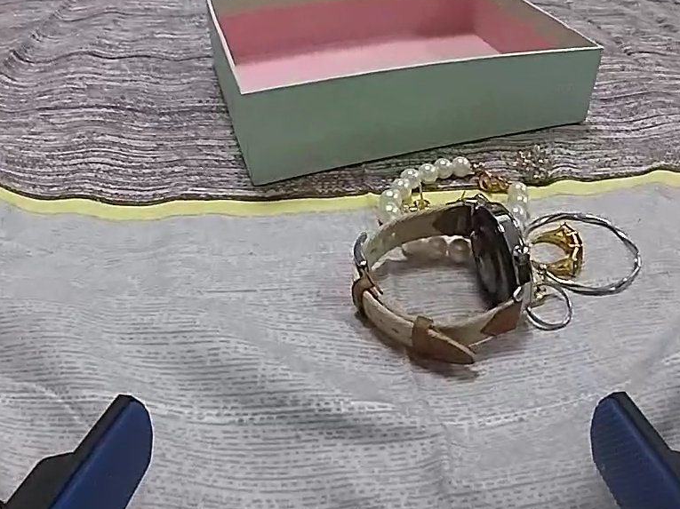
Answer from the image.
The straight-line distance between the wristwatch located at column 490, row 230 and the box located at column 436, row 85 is 9.3 cm.
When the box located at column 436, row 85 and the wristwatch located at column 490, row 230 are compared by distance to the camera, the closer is the wristwatch.
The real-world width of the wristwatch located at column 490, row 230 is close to 6.2 cm.
